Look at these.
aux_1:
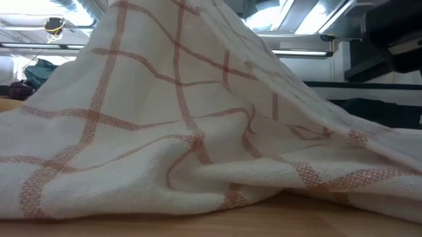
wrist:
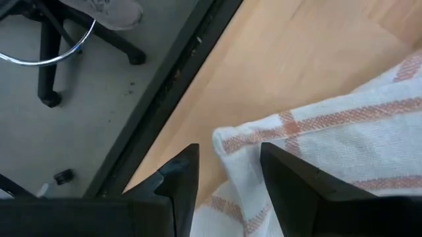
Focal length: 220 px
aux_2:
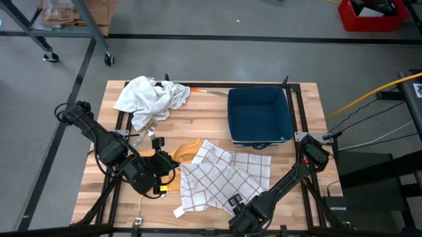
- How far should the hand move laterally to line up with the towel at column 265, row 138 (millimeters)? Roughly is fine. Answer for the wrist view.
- Right 17 mm.
